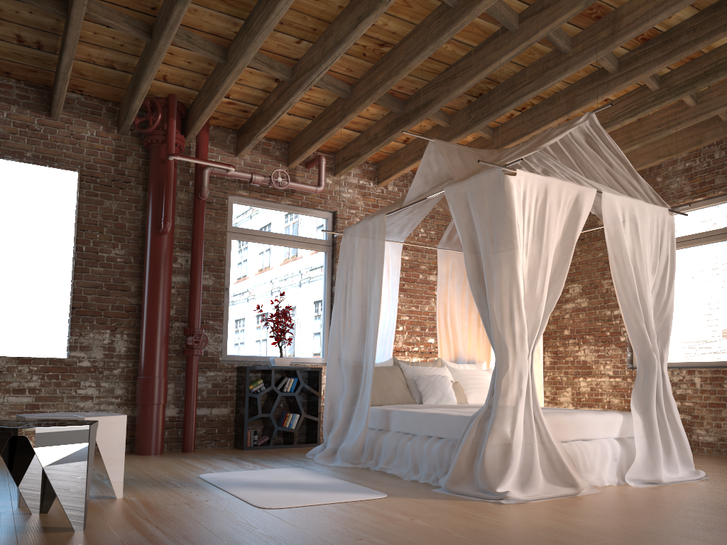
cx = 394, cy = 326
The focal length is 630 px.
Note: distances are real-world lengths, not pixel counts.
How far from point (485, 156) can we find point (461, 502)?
2.72 metres

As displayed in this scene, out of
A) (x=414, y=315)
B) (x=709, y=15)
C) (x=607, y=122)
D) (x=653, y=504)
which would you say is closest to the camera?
(x=653, y=504)

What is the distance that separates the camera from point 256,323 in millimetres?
6820

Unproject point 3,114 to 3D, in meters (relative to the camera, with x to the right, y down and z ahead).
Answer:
(-3.50, -1.89, 5.58)

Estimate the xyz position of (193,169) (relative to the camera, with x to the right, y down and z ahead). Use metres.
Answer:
(-2.09, -1.63, 6.47)

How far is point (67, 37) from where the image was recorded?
180 inches

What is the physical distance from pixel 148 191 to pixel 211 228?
737 mm

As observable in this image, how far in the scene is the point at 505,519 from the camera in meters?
3.25

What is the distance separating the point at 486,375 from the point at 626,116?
285 centimetres

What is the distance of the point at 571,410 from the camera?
191 inches

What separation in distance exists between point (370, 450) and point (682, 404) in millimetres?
3633

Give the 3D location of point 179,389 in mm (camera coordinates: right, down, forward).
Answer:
(-2146, 632, 6245)

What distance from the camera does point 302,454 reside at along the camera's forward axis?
5.99 m

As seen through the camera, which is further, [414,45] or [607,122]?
[607,122]

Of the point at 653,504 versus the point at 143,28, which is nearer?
the point at 653,504

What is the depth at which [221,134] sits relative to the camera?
6648 mm

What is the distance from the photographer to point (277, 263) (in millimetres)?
7000

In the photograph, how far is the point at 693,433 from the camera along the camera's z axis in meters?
6.56

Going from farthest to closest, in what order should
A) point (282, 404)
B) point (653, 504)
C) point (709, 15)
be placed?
point (282, 404)
point (709, 15)
point (653, 504)

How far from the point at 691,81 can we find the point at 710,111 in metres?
0.62

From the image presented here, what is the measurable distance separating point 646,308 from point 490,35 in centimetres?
252

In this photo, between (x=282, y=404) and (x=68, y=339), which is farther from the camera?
(x=282, y=404)

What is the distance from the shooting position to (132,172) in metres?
6.14
